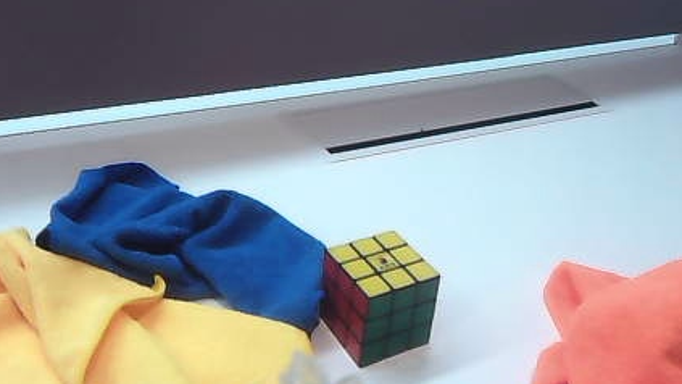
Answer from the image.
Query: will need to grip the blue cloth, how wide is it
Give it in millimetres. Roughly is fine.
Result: Probably around 77 mm.
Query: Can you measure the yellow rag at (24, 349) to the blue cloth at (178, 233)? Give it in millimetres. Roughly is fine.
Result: Estimated: 126 mm.
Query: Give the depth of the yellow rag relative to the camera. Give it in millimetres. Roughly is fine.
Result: Depth: 457 mm.
